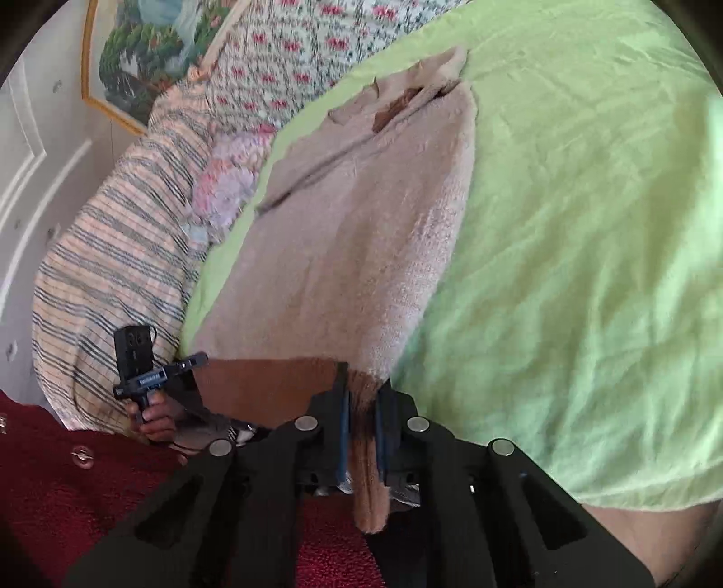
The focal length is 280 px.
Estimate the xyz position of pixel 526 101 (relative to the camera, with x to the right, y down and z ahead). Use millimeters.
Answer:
(124, -146, 139)

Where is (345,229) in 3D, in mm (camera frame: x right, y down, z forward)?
(-12, -65, 256)

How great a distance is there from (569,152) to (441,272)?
0.314ft

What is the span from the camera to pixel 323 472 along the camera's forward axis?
0.220 ft

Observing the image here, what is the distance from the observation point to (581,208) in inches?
3.18

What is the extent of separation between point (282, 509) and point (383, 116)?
15.83 inches

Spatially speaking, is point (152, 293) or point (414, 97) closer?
point (414, 97)

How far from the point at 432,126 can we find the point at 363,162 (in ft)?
0.377

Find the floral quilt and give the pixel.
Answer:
(288,54)

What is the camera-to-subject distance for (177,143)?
0.692 metres

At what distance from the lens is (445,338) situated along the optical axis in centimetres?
10.4

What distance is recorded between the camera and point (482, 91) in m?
0.190

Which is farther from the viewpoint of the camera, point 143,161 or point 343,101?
point 143,161

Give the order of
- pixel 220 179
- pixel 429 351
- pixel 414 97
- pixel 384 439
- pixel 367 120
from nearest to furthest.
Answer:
pixel 384 439 → pixel 429 351 → pixel 414 97 → pixel 367 120 → pixel 220 179

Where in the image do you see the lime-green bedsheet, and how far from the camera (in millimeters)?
[587, 226], 76 millimeters

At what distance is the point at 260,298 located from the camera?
1.102ft

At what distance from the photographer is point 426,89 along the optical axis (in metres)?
0.246

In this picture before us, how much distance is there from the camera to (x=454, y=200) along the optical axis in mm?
132

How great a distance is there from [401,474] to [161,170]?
1.010m
